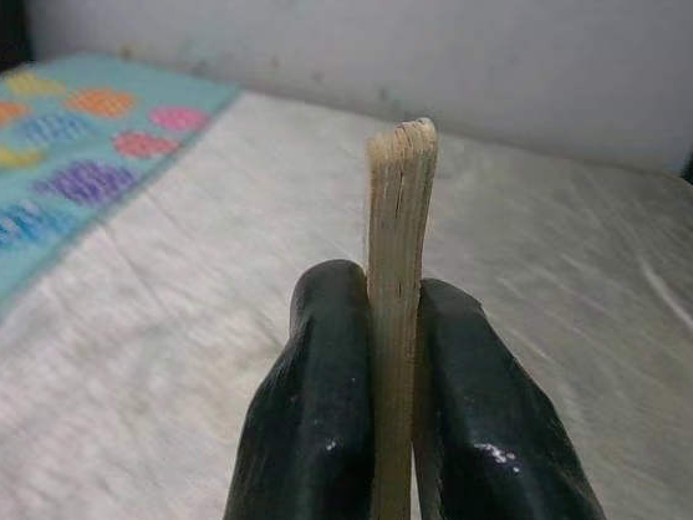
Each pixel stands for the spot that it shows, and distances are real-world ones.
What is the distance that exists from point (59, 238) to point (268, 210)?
309mm

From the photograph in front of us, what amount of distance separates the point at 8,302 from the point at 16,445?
0.202m

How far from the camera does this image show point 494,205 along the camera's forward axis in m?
1.007

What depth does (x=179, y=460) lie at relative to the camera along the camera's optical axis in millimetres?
459

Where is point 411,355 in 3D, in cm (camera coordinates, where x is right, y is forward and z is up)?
(1.1, 8.5, -1.6)

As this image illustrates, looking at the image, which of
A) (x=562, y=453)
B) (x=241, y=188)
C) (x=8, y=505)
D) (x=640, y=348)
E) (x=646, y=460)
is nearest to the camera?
(x=562, y=453)

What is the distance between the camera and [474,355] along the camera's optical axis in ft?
0.238

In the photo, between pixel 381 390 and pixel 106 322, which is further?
pixel 106 322

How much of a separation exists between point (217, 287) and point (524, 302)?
0.444 metres

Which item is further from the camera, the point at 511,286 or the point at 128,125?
the point at 128,125

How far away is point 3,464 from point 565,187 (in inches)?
44.43

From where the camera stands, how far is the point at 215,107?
118.5cm

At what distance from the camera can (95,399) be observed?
49.8 centimetres

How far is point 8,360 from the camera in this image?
520 mm

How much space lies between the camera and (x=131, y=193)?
2.687ft

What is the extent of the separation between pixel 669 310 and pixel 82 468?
842 millimetres

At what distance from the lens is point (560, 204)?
3.507ft

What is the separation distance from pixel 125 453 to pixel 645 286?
0.821 metres

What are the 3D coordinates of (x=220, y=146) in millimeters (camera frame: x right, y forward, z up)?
(-253, 1019, 229)

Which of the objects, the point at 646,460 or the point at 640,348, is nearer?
the point at 646,460

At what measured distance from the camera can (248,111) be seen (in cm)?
120.3

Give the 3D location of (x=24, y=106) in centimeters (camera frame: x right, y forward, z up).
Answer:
(-63.8, 100.1, 30.5)

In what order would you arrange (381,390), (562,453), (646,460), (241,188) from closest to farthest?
(562,453) → (381,390) → (646,460) → (241,188)
